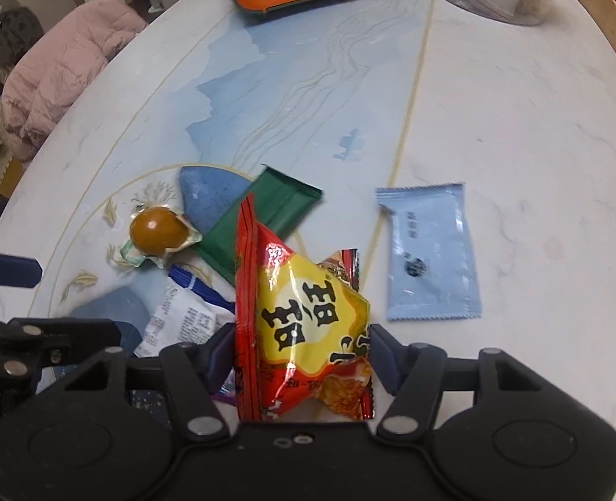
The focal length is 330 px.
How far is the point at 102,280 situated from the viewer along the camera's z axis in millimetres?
241

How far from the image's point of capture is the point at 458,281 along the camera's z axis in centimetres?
18.6

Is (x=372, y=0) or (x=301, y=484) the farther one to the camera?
(x=372, y=0)

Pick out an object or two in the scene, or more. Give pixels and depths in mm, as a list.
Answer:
- red-and-yellow snack bag [306, 319]: 119 mm
- pink jacket [58, 70]: 618 mm
- pale blue packet [429, 256]: 190 mm

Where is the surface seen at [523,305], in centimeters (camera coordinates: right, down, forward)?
(14.2, 3.5, 18.2)

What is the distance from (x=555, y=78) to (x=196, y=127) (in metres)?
0.397

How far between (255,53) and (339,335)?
1.117 ft

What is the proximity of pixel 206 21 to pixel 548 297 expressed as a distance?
1.774 feet

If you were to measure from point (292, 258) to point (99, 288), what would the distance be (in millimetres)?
206

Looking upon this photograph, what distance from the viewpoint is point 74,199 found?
0.947ft

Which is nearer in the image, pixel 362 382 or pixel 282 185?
pixel 362 382

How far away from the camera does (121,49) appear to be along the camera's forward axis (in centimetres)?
71.3

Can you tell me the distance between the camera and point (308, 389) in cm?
11.3

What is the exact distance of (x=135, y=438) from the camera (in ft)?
0.157

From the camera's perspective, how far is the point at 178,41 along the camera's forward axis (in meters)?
0.387

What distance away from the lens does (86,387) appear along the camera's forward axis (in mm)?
67

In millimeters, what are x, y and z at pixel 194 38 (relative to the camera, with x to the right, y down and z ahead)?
(-159, -301, 379)

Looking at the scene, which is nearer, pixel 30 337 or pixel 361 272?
pixel 30 337
